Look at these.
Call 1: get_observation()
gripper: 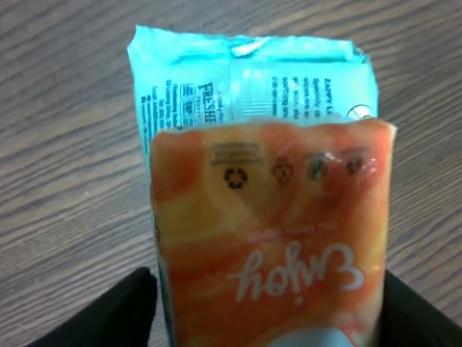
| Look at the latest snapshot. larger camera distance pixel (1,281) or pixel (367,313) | Pixel (1,281). |
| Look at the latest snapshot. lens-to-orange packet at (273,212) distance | 0.065 meters. |
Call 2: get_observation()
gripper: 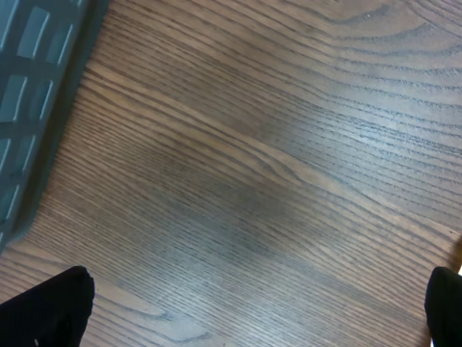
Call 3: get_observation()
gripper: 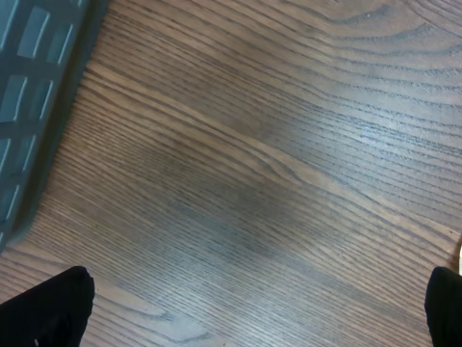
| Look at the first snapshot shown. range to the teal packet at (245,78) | 0.089 meters. |
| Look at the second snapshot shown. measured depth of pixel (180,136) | 0.241 meters. |
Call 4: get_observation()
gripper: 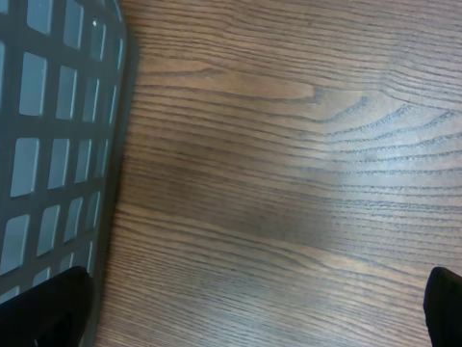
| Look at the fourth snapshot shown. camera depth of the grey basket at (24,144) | 0.147 meters. |
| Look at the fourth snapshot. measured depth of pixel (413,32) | 0.216 meters. |
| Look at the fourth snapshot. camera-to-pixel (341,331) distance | 0.243 meters. |
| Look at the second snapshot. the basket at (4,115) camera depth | 0.175 meters. |
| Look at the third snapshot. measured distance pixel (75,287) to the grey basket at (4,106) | 0.132 meters. |
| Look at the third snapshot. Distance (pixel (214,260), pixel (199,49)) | 0.162 meters. |
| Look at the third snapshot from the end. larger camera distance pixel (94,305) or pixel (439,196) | Pixel (94,305). |
